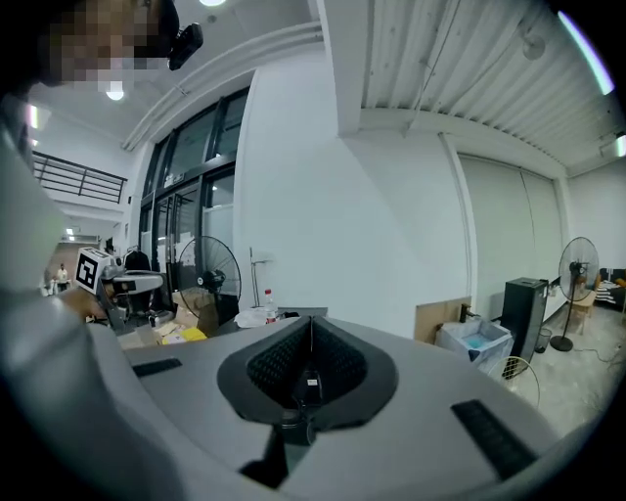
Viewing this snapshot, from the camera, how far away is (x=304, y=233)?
1261mm

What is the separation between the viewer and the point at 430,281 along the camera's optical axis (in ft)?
3.450

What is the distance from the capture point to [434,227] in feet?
3.478

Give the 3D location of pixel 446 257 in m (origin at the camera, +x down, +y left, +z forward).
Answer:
(0.105, -1.159, 1.031)

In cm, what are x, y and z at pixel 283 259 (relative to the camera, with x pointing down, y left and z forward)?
(12.4, 26.8, 129.2)

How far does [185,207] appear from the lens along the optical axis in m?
2.016

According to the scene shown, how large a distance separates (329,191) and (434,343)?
169.9 centimetres

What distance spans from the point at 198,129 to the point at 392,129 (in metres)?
3.634

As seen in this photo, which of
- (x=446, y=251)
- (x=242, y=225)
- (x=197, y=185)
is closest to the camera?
(x=446, y=251)

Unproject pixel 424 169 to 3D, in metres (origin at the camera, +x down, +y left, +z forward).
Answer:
(-0.700, -1.026, 1.082)

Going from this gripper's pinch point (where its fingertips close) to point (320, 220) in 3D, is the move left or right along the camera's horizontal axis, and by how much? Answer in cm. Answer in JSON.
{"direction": "right", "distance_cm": 6.6}

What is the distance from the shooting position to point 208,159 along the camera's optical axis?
192.8 centimetres

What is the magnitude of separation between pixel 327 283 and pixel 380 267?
45.4cm

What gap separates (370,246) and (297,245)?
0.607 metres

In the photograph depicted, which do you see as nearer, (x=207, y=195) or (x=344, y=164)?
(x=344, y=164)

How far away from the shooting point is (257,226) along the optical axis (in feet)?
4.420

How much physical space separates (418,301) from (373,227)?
2.470ft

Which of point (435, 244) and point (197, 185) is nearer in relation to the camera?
point (435, 244)

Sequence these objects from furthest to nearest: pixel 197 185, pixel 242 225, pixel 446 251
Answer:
pixel 197 185
pixel 242 225
pixel 446 251

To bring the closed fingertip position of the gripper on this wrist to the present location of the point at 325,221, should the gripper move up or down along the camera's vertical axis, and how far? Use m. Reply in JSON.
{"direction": "up", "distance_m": 0.257}

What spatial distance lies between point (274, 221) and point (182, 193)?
2.158m

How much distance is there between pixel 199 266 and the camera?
1.867 meters

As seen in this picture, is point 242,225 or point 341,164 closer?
point 341,164

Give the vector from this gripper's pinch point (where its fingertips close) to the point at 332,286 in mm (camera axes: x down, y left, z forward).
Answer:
(284, -163, 1100)

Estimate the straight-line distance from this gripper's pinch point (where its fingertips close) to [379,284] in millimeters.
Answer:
1194

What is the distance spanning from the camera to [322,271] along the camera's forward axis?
1225 millimetres

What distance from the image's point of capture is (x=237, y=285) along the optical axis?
1.377 meters
